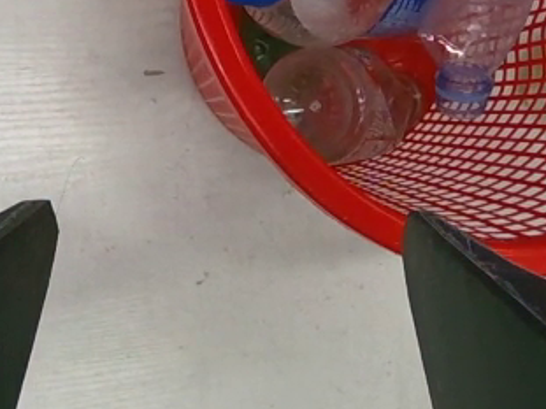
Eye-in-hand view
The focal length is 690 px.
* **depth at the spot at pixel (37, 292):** 14.4 centimetres
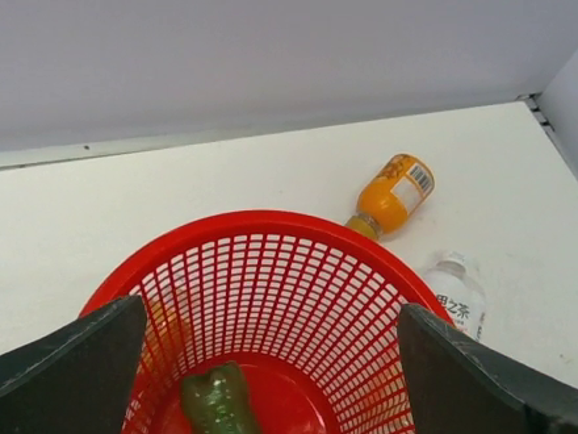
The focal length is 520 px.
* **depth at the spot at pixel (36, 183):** 58.1 centimetres
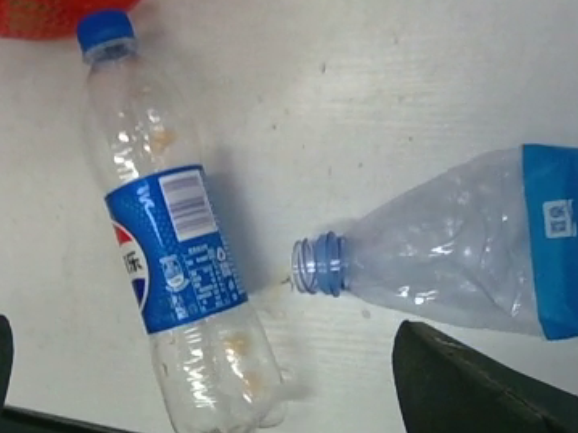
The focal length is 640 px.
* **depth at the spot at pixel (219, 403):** 31.3 centimetres
